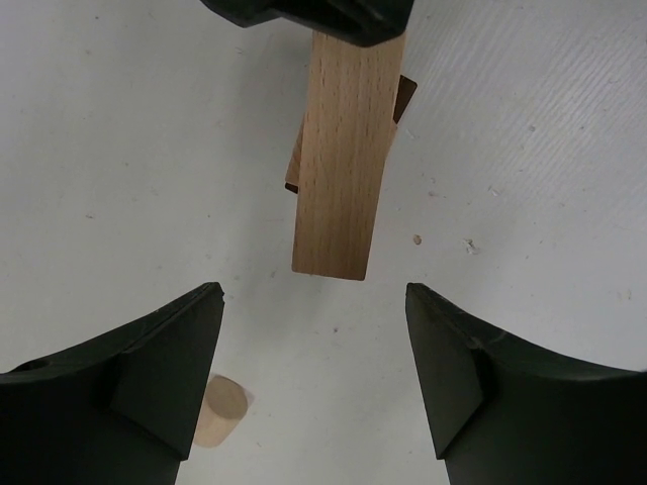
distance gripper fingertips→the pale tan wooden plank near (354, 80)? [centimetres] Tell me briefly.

Looks like 7.6 cm.

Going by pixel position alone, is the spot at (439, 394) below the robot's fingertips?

Yes.

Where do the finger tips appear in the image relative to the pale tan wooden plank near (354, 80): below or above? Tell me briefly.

The finger tips appear below the pale tan wooden plank near (354, 80) in the image.

